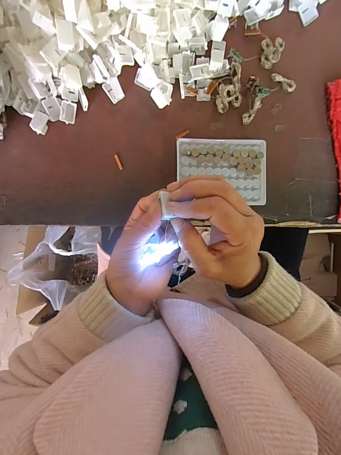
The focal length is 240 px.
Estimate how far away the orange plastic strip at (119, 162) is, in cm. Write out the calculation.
Edge pixels: (115, 154), (121, 170)
Real size ≈ 2.5 cm
Size in the image = sqrt((121 - 115)^2 + (170 - 154)^2) = 17 px
Distance from the camera = focal length * real size / size in the image = 240 * 2.5 / 17 = 35.3 cm
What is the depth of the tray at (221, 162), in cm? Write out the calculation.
Edge pixels: (176, 172), (266, 172)
Real size ≈ 12.9 cm
Size in the image = 266 - 176 = 90 px
Distance from the camera = focal length * real size / size in the image = 240 * 12.9 / 90 = 34.4 cm
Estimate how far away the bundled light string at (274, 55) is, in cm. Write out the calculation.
Edge pixels: (268, 37), (268, 69)
Real size ≈ 4.6 cm
Size in the image = 69 - 37 = 32 px
Distance from the camera = focal length * real size / size in the image = 240 * 4.6 / 32 = 34.5 cm
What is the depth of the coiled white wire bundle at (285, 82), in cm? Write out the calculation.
Edge pixels: (271, 77), (295, 88)
Real size ≈ 3.9 cm
Size in the image = sqrt((295 - 271)^2 + (88 - 77)^2) = 26 px
Distance from the camera = focal length * real size / size in the image = 240 * 3.9 / 26 = 36.0 cm
